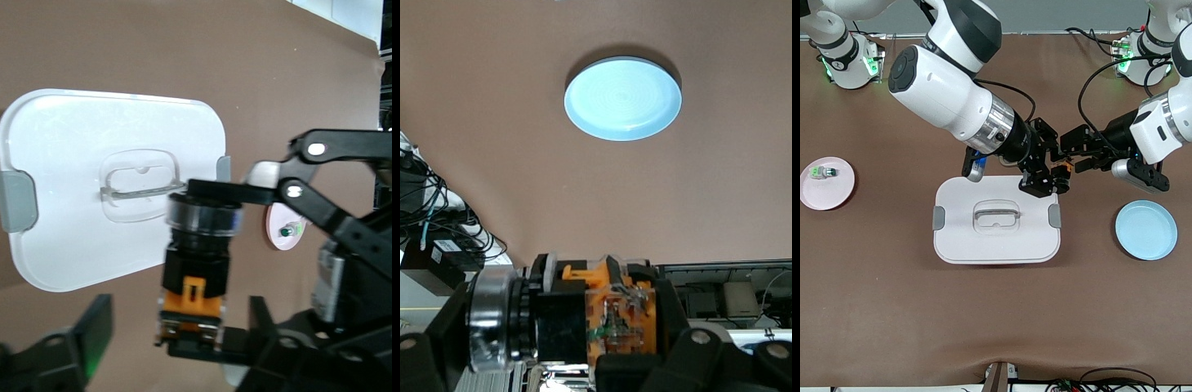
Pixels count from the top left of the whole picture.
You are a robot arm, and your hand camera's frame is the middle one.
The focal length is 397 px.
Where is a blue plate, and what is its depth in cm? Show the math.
Location: (623, 98)
Edges: (564, 99), (682, 99)
Apparent size = 682 - 564 = 118 px
Real size ≈ 18.8 cm
Distance = focal length * real size / apparent size = 397 * 18.8 / 118 = 63.3 cm
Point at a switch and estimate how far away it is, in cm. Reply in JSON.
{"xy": [585, 323], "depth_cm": 13.0}
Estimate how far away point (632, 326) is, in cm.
13.0
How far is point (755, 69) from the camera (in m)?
0.592
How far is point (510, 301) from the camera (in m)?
0.135
